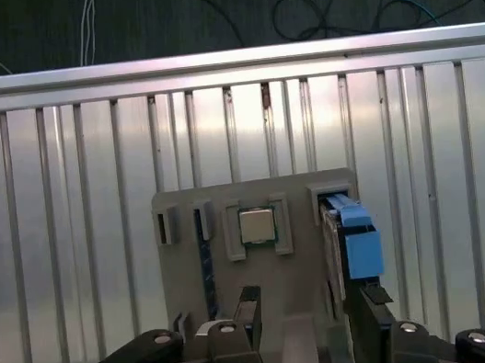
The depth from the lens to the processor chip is 0.355 m.
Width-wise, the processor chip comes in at 0.033 m.
